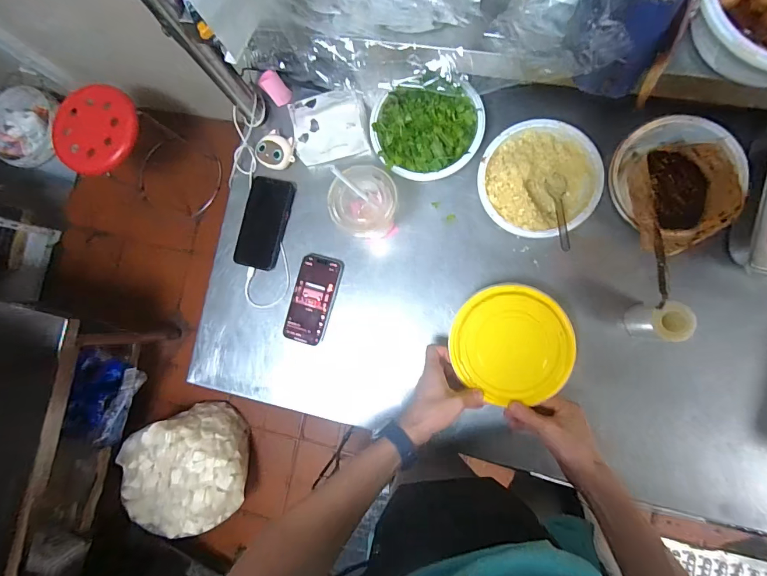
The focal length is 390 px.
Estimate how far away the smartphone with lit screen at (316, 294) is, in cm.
65.5
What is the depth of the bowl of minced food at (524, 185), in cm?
59.6
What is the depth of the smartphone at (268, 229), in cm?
67.8
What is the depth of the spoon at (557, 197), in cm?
57.8
